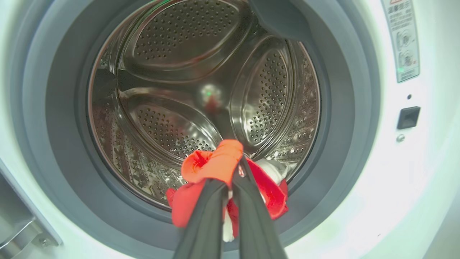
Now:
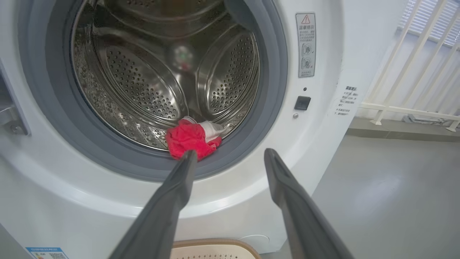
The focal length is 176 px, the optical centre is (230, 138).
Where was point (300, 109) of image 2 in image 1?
[406, 127]
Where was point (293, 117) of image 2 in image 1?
[397, 140]
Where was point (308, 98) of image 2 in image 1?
[416, 109]
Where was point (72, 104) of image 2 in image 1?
[102, 194]
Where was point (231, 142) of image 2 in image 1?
[305, 192]
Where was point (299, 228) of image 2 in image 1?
on the gripper
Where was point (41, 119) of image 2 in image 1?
[69, 225]
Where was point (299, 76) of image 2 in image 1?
[398, 81]
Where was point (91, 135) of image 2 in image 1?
[130, 225]
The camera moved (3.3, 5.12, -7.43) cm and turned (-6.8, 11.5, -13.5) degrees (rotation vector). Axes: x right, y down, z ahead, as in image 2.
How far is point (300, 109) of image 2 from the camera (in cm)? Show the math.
In image 1: (406, 127)
Lens distortion: too large to triangulate
Depth ≈ 28.0 cm
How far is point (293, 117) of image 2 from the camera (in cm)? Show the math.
In image 1: (397, 140)
Lens distortion: too large to triangulate
Depth ≈ 28.8 cm
